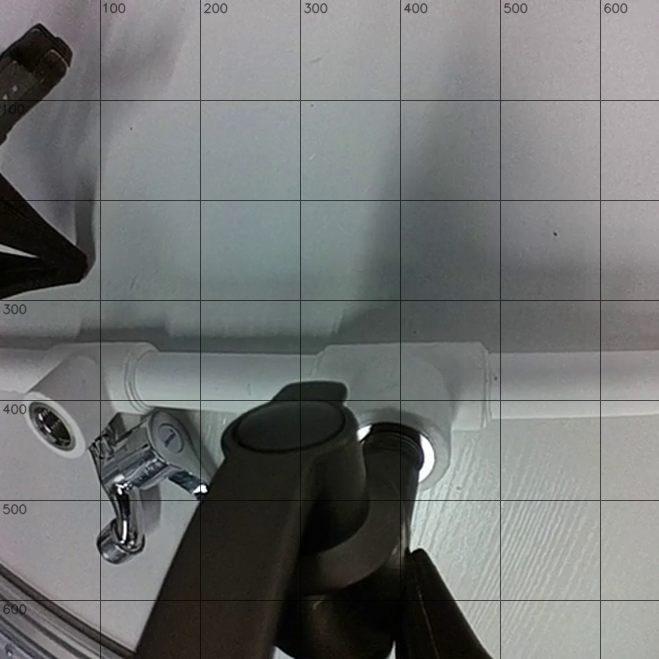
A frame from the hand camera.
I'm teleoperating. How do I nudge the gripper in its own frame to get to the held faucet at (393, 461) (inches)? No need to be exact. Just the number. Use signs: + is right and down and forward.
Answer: (0, 0, 1)
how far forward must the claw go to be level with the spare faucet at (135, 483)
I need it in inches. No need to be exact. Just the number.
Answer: 4
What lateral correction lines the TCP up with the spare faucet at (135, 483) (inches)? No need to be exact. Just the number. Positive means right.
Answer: -4
